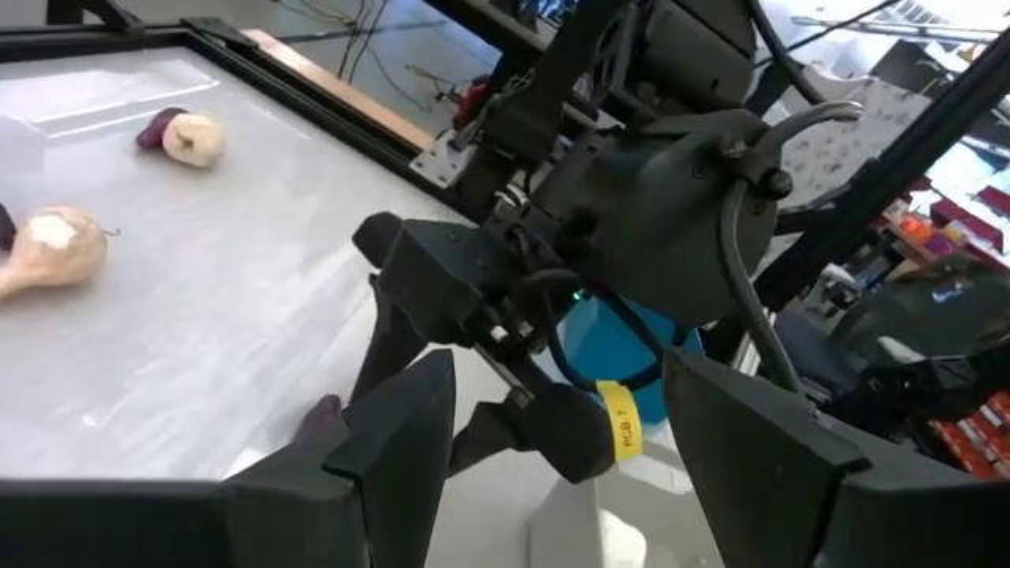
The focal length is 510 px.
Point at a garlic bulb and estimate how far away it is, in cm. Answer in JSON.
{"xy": [57, 253], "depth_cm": 26.7}
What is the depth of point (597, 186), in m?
0.211
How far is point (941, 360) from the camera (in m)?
0.617
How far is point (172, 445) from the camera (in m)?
0.251
